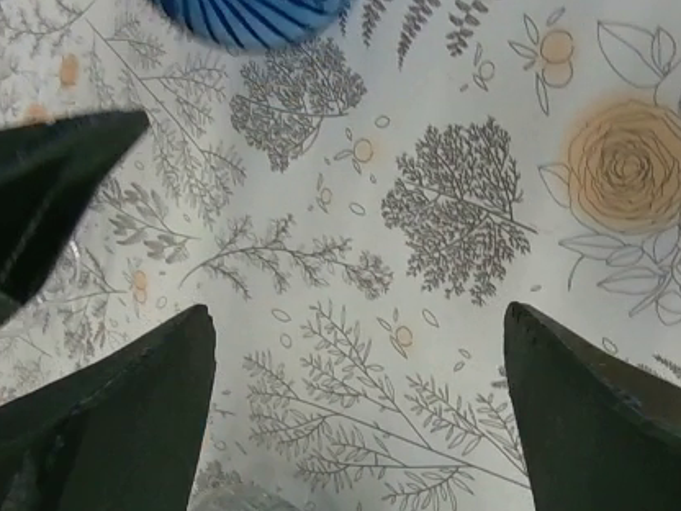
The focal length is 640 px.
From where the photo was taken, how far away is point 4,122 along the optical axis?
0.44 metres

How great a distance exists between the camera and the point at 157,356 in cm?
11.1

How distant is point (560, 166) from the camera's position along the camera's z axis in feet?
0.65

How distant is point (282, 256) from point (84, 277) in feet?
0.55

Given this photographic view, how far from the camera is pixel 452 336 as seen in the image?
0.23m

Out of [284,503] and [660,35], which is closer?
[660,35]

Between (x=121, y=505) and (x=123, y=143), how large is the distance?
0.16m

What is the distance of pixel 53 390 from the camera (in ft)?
0.31

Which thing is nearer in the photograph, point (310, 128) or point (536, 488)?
point (536, 488)

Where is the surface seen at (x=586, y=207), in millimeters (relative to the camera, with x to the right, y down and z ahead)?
(76, -15, 194)

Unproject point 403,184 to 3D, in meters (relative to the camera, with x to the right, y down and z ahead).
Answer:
(0.023, -0.026, 0.236)

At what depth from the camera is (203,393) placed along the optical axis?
0.459 feet

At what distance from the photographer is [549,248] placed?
20.3 cm

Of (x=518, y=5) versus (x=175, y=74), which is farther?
(x=175, y=74)

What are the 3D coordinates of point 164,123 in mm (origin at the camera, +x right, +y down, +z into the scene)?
(-89, -67, 325)

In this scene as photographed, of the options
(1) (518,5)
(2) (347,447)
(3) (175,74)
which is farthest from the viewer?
(3) (175,74)

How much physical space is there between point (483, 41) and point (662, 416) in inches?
6.31

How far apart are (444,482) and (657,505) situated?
0.567 feet

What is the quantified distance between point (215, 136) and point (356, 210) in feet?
0.29

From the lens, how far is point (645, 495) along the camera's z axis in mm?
75

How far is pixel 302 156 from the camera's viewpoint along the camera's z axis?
26.7 centimetres

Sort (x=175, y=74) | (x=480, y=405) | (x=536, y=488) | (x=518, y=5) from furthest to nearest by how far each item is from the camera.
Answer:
1. (x=175, y=74)
2. (x=480, y=405)
3. (x=518, y=5)
4. (x=536, y=488)

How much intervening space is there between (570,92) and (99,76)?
0.878ft
